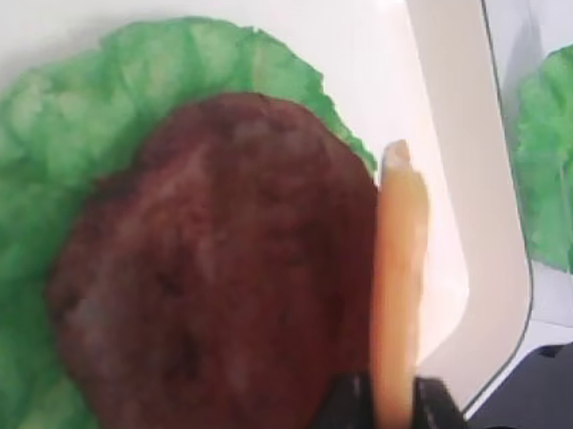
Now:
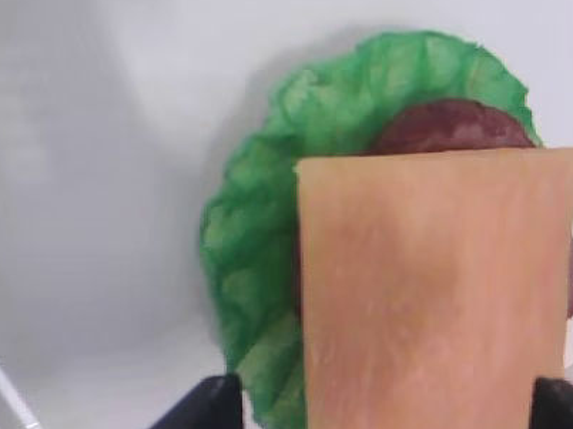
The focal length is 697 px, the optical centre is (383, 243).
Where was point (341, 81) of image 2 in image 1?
[85, 85]
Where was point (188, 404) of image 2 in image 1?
on the gripper
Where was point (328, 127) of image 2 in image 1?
[76, 142]
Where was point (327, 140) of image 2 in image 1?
[78, 158]
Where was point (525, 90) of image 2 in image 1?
[320, 76]
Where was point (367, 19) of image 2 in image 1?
[119, 7]
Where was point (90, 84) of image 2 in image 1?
out of view
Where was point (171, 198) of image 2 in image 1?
out of view
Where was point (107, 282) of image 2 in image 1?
out of view
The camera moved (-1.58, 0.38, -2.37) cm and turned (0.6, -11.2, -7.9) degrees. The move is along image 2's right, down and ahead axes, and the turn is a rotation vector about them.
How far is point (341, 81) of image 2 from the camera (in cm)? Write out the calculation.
In image 1: (85, 85)
Lens distortion: small
Without the rotation = (85, 85) rotated by (-0.6, 11.2, 7.9) degrees = (258, 73)
Shift in x = 258 - 341 = -83 px
Pixels from centre = 258 - 383 = -125 px
Depth = (focal length · move right - pixels from centre · move ahead) / shift = (697 · (-1.58) - (-125) · (-2.37)) / (-83) = (-1101.26 - 296.25) / (-83) = -1397.51 / (-83) = 16.8 cm
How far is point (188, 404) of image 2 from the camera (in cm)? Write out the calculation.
In image 1: it moves with the camera, so can't triangulate
Depth ≈ 10.4 cm
